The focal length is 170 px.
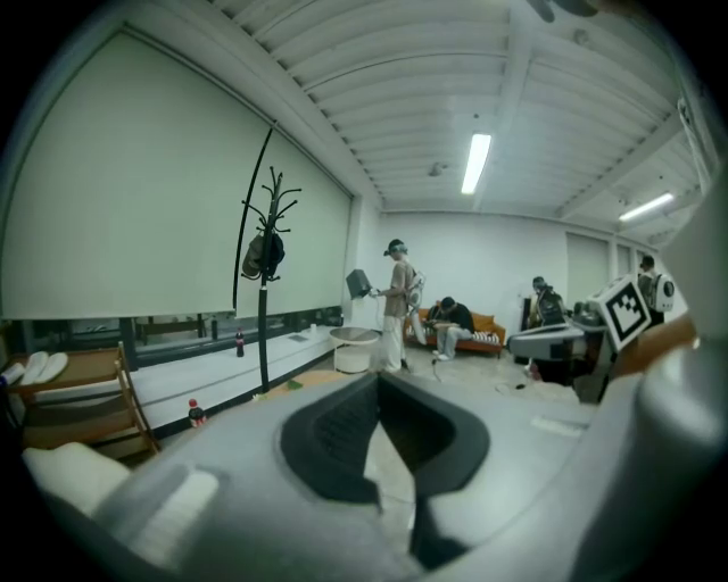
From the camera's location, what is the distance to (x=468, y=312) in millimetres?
2490

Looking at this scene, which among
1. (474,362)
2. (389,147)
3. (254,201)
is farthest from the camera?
(474,362)

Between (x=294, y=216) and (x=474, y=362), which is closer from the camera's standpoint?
(x=294, y=216)

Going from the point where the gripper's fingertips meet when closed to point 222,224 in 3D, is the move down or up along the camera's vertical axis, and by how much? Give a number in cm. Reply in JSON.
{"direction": "up", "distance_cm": 53.3}

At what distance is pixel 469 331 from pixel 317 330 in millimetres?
2245

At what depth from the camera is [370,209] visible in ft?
10.202

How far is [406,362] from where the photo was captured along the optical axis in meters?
2.193

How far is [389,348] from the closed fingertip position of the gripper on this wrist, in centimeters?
185.4

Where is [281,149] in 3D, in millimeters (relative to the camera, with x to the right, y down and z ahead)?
(-961, -1426, 1373)

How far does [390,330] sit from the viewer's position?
1846mm

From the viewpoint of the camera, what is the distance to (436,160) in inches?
82.24

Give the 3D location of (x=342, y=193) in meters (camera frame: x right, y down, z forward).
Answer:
(-0.508, -1.513, 2.574)

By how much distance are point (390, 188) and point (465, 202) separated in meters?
1.527

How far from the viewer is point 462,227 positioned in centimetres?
316.2

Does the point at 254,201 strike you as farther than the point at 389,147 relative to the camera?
No

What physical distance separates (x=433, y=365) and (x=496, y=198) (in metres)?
3.246

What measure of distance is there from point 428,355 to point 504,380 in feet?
3.894

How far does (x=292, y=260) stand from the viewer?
177.1 cm

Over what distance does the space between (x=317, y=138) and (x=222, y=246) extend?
5.034ft

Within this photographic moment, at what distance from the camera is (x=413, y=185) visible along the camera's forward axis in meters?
2.852

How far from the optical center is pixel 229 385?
0.949 meters

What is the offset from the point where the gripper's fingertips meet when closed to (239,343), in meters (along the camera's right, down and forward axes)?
(-1.076, 0.403, 1.010)

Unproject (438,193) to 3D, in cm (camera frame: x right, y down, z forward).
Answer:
(125.3, -181.3, 300.4)

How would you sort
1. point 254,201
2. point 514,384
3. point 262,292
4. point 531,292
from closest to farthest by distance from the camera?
point 262,292 → point 254,201 → point 514,384 → point 531,292

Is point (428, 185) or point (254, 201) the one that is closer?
point (254, 201)

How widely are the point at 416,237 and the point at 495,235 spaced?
160.4cm

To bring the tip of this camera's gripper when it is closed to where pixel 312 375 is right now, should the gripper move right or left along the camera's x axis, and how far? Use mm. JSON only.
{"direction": "left", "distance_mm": 402}
